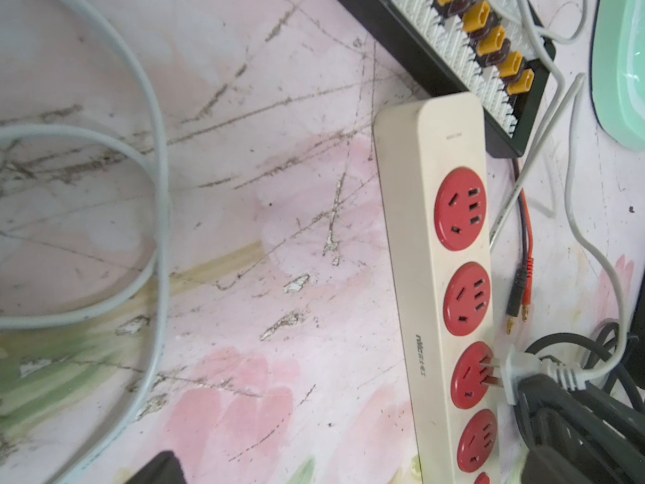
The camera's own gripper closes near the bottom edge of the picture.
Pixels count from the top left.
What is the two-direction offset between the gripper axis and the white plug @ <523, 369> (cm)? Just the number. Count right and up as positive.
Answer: +8.9, -4.3
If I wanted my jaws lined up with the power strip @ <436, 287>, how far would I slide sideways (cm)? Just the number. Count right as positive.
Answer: +4.0
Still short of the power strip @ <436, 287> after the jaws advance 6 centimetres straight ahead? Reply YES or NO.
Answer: YES.
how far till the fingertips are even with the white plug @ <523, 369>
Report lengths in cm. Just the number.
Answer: 8.4
